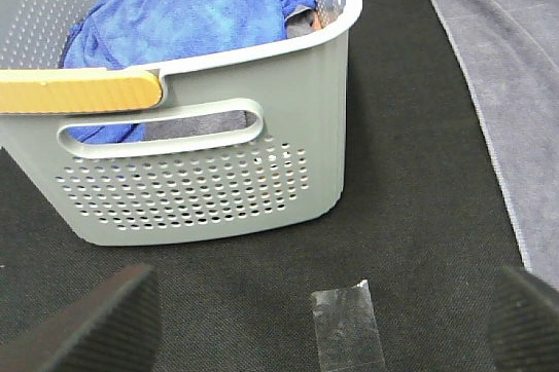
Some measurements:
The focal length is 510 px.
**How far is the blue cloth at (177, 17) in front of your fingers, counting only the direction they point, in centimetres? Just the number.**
40.7

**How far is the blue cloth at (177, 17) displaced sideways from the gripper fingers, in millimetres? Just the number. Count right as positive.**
-137

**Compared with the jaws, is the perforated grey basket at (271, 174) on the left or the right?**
left

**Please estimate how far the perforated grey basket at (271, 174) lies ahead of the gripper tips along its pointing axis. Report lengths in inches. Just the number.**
9.1

